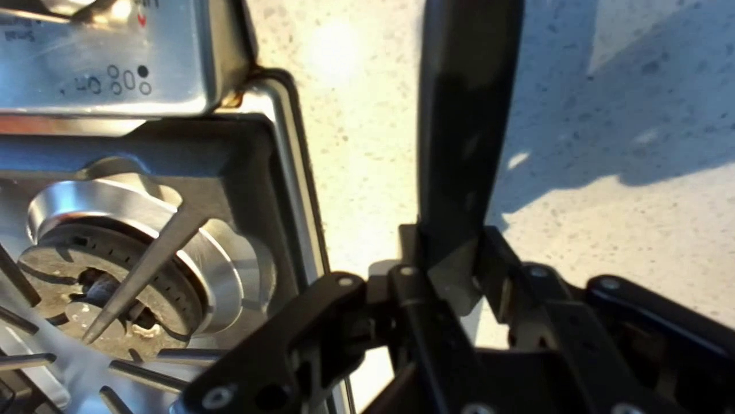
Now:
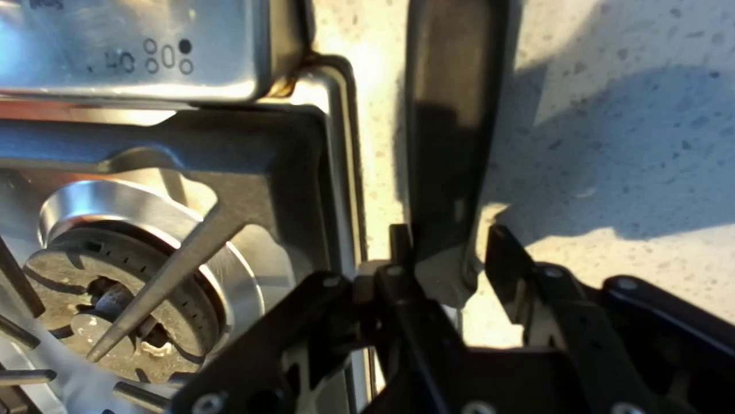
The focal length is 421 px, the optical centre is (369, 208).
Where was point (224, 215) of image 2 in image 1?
[189, 212]
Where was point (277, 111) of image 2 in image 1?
[229, 120]
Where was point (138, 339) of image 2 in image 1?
[128, 322]
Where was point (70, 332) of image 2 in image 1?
[65, 319]
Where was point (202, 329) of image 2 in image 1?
[186, 310]
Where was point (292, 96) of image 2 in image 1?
[241, 107]
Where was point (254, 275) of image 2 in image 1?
[230, 259]
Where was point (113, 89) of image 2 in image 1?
[84, 108]
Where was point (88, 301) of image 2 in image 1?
[80, 290]
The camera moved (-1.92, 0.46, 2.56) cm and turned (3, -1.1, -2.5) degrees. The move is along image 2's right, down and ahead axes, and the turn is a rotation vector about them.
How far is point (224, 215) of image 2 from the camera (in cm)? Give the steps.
Same point in image 1: (189, 212)
Lens distortion: small
With the camera's turn undone = (189, 212) rotated by (-3, 1.1, 2.5) degrees = (198, 226)
Disparity in x = 198 - 224 = -26 px
Pixels from centre = 198 - 369 = -171 px
Depth = (focal length × move right - pixels from centre × move ahead) / disparity = (421 × (-1.92) - (-171) × 2.56) / (-26) = (-808.32 - (-437.76)) / (-26) = -370.56 / (-26) = 14.3 cm
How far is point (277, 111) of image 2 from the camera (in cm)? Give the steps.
Same point in image 1: (229, 120)
Lens distortion: small
With the camera's turn undone = (229, 120) rotated by (-3, 1.1, 2.5) degrees = (243, 138)
Disparity in x = 243 - 277 = -34 px
Pixels from centre = 243 - 369 = -126 px
Depth = (focal length × move right - pixels from centre × move ahead) / disparity = (421 × (-1.92) - (-126) × 2.56) / (-34) = (-808.32 - (-322.56)) / (-34) = -485.76 / (-34) = 14.3 cm
